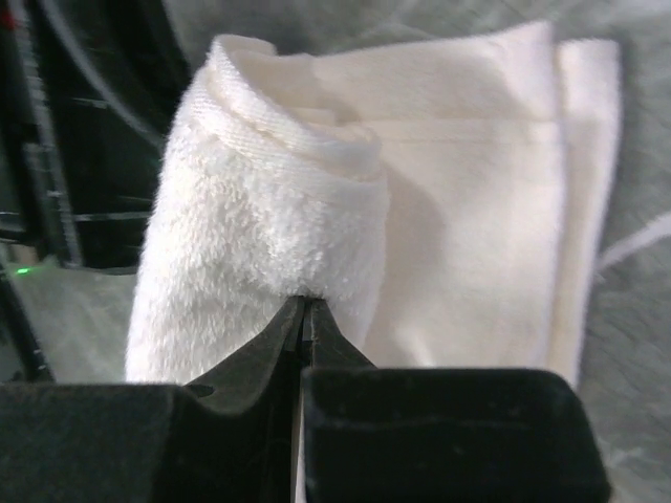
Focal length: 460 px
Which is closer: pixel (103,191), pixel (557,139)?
Pixel (557,139)
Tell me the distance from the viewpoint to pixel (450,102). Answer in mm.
150 millimetres
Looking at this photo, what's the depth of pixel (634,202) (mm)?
134 millimetres
